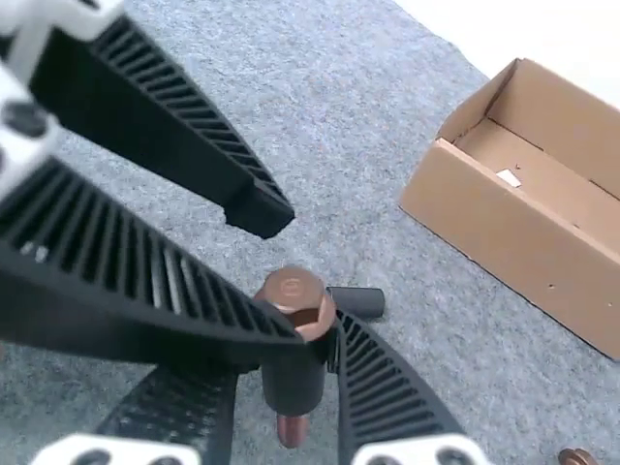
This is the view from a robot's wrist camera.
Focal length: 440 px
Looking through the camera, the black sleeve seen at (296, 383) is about 4.9 inches away.
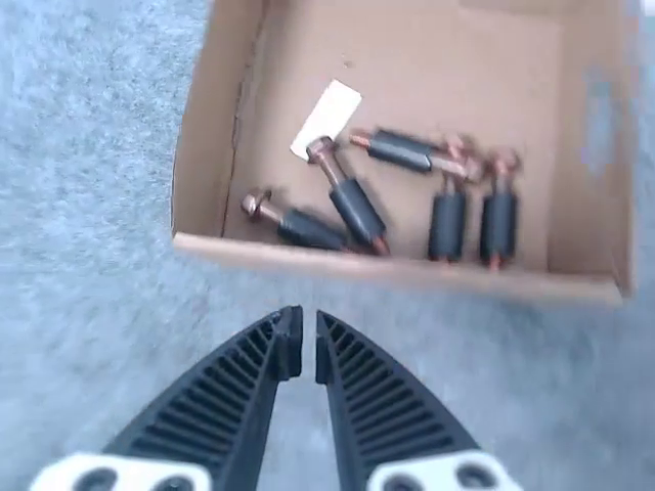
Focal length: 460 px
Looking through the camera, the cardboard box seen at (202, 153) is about 8.4 inches away.
